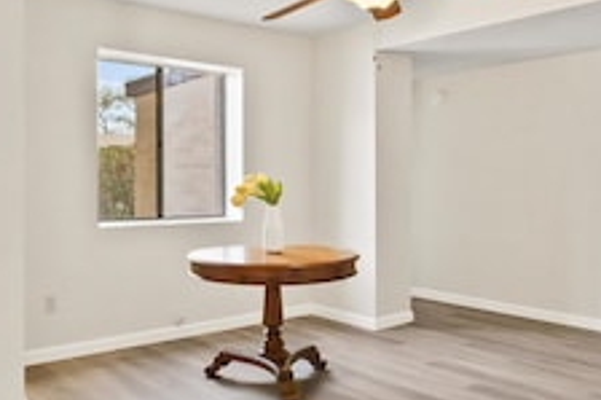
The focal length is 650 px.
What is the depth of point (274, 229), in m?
3.949
